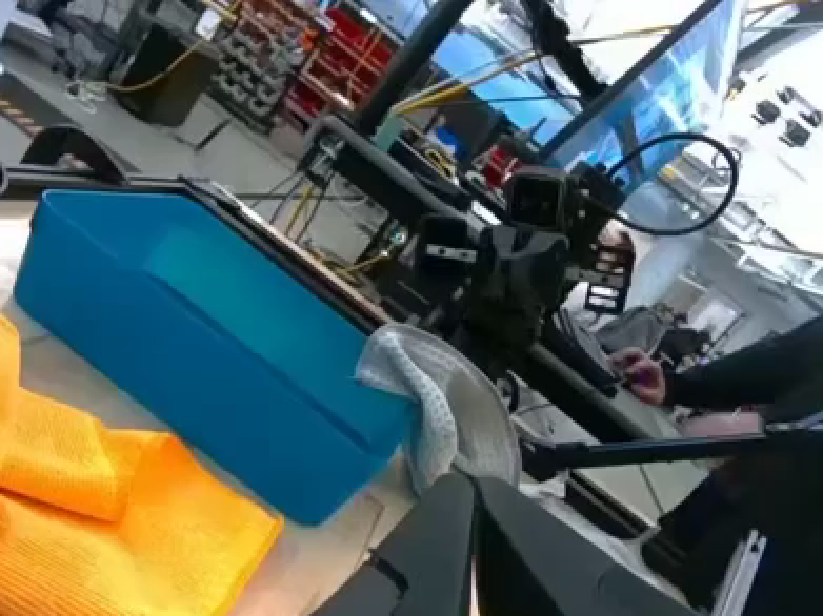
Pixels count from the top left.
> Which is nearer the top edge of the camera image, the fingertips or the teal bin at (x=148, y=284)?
The teal bin at (x=148, y=284)
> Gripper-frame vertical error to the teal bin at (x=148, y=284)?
3.0 cm down
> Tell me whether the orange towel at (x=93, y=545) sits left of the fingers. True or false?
True
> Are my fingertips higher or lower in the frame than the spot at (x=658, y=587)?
Higher
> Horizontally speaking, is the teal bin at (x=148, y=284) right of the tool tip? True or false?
False
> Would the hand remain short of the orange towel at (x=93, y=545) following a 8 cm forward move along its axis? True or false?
True
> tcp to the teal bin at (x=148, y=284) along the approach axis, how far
31.9 cm
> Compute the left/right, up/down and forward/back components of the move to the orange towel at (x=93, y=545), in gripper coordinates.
15.6 cm left, 12.0 cm down and 17.0 cm forward
